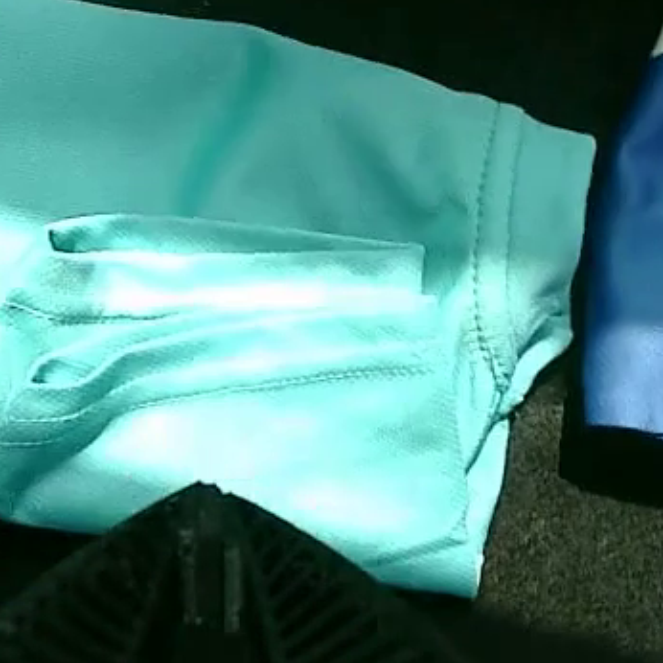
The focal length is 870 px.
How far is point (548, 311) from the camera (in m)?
0.242
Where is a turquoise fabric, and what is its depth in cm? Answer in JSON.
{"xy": [27, 257], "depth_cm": 23.7}
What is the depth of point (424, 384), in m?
0.236
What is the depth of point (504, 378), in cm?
24.1
